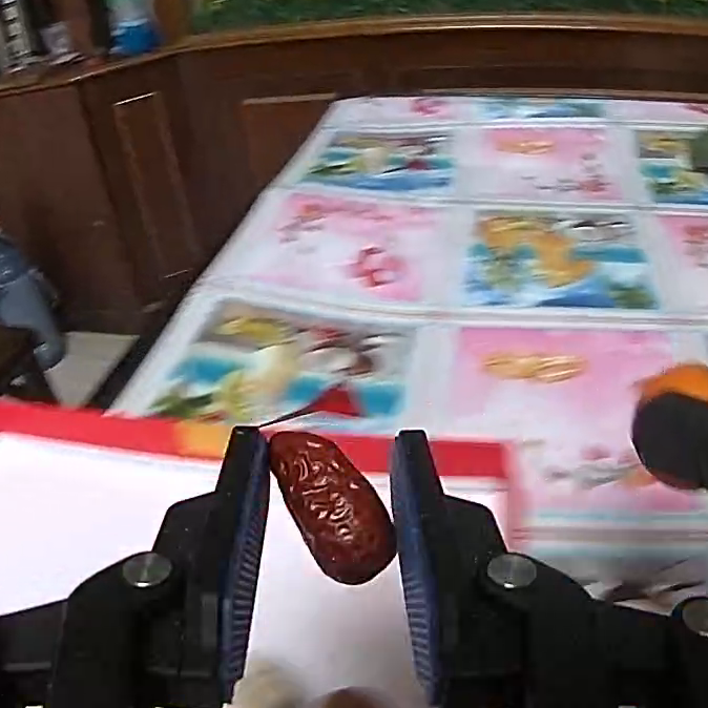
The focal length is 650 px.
The depth of the orange at (x=689, y=382) is 138 mm.
For the wrinkled dark red date at (x=331, y=519), the width is 15 mm.
Comparing the wrinkled dark red date at (x=331, y=519) with the red box at (x=86, y=437), the object at greater depth is the red box.
